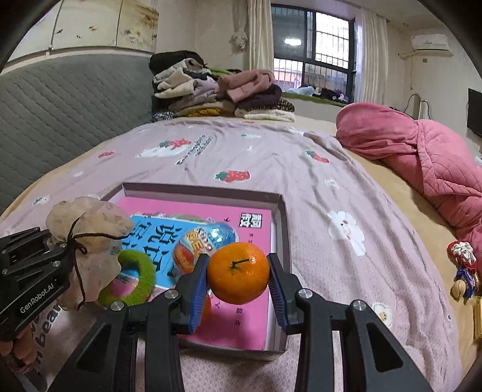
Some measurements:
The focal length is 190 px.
the orange @ (237,273) depth estimate = 9.3 cm.
